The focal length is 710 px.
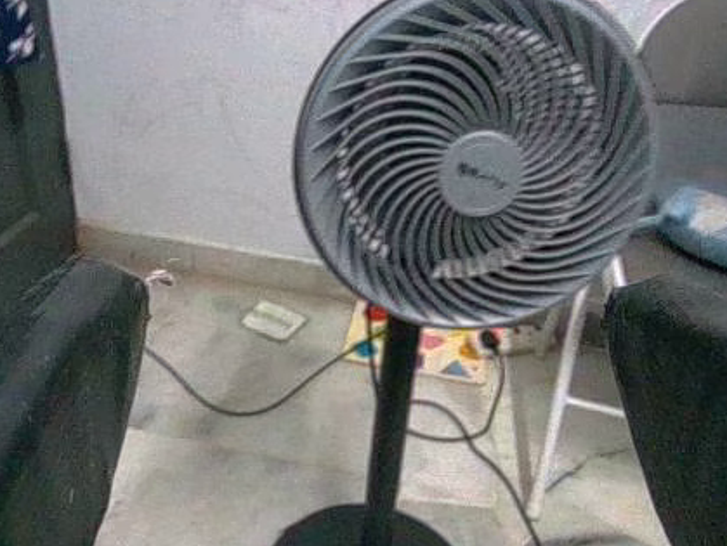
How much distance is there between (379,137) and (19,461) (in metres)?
0.452

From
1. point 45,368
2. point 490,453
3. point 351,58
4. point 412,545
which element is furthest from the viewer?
point 490,453

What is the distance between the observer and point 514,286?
54.7cm

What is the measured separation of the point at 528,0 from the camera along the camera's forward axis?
0.472m

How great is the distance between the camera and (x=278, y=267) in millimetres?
1455

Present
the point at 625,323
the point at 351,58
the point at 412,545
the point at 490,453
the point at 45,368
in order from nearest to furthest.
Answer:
1. the point at 45,368
2. the point at 625,323
3. the point at 351,58
4. the point at 412,545
5. the point at 490,453

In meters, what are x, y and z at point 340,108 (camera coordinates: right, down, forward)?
(-0.016, -0.114, 0.485)

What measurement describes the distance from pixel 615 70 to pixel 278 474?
81.2 centimetres

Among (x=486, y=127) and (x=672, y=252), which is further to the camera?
(x=672, y=252)

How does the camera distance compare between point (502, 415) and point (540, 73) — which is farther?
point (502, 415)

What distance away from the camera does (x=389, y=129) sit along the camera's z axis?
49.2 centimetres

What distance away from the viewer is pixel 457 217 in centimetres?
52.0

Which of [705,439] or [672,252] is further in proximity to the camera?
[672,252]

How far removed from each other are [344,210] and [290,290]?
0.975 m

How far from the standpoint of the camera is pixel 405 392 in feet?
2.447

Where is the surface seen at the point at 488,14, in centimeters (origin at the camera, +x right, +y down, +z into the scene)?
(8.3, -17.3, 47.2)

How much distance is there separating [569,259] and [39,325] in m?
0.506

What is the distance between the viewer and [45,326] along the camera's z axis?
0.072 metres

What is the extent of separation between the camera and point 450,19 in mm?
472

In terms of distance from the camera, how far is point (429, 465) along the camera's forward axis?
1.144 m

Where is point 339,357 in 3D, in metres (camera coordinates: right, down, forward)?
(-0.047, 0.161, 1.328)

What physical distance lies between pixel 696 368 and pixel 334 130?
0.429 metres

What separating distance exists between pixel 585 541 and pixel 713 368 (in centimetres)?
108.3
